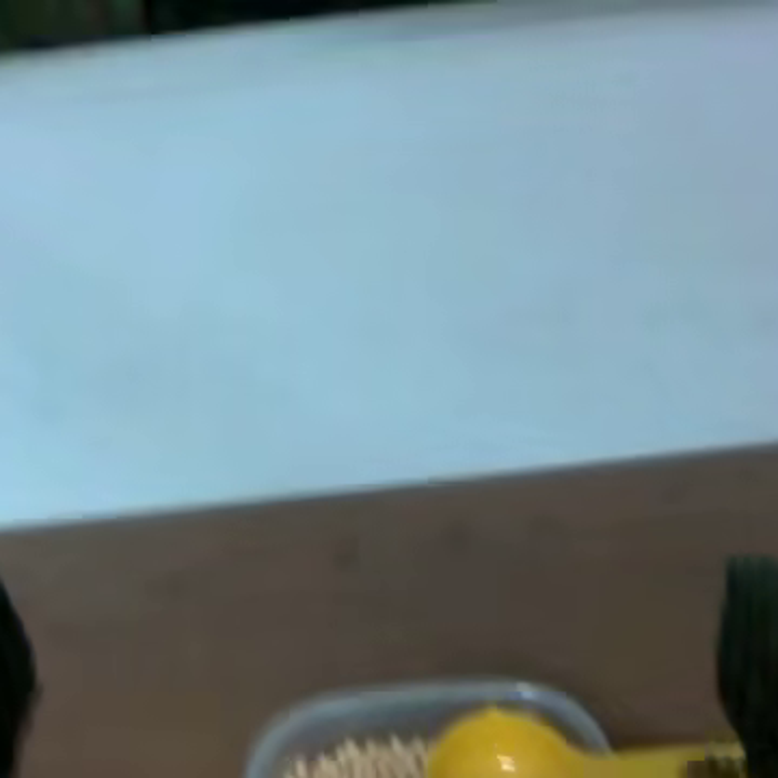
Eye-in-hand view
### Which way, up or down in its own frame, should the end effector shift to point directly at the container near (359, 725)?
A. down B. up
A

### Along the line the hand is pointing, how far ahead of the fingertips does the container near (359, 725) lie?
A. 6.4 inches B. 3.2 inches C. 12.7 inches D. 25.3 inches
A

